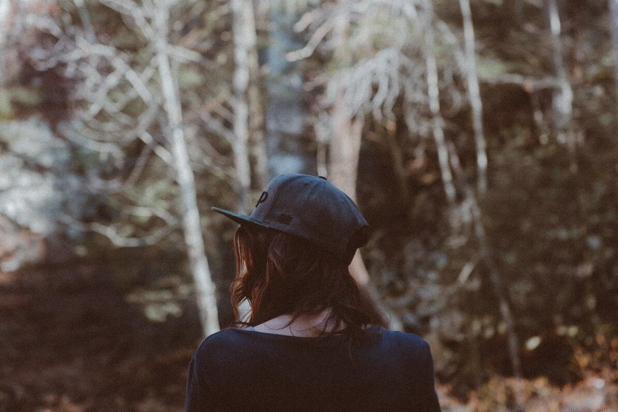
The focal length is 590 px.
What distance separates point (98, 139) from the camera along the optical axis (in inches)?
400

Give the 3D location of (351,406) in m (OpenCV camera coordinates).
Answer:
(0.10, 0.49, 1.46)

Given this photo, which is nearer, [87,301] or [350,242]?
[350,242]

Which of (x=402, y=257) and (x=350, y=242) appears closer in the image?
(x=350, y=242)

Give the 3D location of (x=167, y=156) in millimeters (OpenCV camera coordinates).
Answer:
(-2162, -759, 8937)

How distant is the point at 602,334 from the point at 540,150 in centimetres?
264

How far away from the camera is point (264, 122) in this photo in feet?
34.6

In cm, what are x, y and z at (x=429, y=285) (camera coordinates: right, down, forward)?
(212, 141, 1061)

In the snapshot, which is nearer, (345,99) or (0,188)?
(345,99)

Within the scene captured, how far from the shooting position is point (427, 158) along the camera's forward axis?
12.3 m

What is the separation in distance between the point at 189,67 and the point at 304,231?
9363 mm

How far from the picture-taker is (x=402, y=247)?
38.3 feet

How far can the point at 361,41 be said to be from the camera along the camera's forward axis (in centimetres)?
837

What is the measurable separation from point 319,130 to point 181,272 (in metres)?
3.31

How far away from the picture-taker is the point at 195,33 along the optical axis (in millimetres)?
10750

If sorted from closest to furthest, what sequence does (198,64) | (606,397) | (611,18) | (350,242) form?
(350,242) → (611,18) → (606,397) → (198,64)

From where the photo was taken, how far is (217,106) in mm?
10285

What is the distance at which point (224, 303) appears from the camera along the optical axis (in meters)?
10.8

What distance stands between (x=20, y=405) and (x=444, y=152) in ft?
26.6

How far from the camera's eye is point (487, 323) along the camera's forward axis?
878cm

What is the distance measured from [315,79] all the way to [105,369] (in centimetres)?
701

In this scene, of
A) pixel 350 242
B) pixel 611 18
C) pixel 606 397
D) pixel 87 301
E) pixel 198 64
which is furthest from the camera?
pixel 87 301

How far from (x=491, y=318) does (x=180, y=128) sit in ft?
17.2
